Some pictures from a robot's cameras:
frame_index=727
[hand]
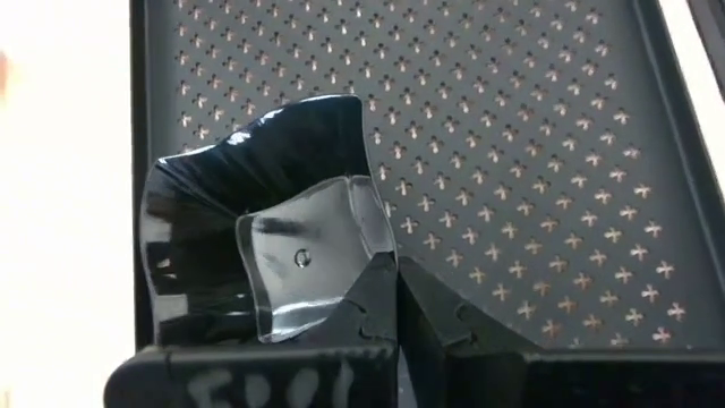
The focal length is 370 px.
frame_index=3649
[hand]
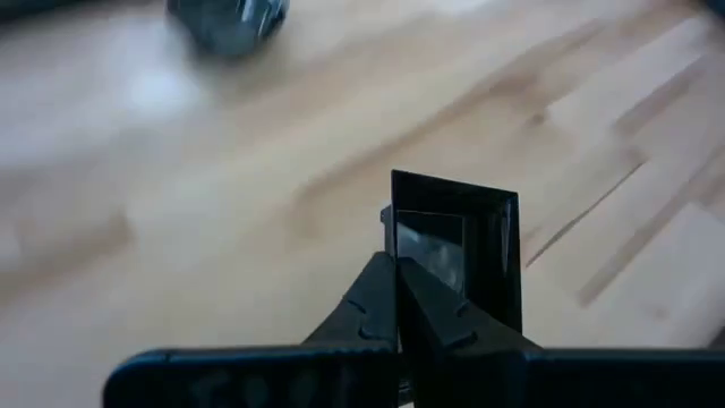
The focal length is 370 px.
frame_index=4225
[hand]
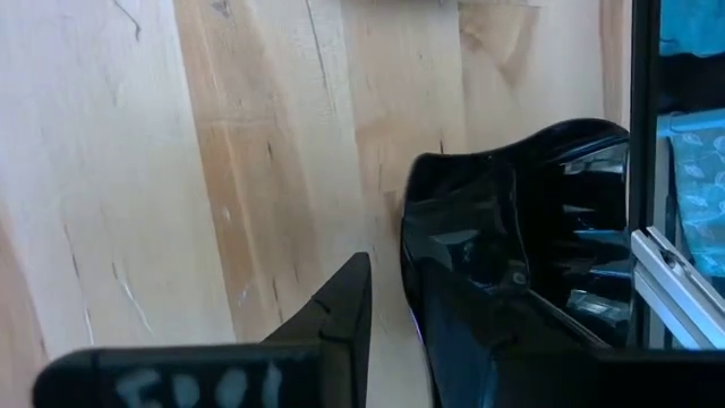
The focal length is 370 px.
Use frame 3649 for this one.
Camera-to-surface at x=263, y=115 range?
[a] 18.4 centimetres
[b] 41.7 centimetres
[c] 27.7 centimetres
c
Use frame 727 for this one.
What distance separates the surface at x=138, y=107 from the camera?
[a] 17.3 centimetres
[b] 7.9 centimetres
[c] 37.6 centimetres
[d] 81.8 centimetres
a
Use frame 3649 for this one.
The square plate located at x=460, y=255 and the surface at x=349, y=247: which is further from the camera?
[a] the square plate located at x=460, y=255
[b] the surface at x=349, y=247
b
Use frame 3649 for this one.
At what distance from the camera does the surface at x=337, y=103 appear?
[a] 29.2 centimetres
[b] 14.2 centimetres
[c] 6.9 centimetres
a
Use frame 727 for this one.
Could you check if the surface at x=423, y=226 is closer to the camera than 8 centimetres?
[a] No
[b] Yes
a
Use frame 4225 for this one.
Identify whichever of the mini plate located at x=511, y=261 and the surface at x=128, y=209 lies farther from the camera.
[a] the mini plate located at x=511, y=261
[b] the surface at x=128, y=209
a
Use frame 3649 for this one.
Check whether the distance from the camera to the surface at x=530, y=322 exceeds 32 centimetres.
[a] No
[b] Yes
a
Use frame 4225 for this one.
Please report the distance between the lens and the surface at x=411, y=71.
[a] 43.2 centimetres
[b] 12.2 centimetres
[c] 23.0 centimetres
b
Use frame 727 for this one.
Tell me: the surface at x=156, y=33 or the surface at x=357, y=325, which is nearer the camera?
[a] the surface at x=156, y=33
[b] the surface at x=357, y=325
b
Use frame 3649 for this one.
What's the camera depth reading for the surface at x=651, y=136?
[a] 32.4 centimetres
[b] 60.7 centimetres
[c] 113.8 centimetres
a
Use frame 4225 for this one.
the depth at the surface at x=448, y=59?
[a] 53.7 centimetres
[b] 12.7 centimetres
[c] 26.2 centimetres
b
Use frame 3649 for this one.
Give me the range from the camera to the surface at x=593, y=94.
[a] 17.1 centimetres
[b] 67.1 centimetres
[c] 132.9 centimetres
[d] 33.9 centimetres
d
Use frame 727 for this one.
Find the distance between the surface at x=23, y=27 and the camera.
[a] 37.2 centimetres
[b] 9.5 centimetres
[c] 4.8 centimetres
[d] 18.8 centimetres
d
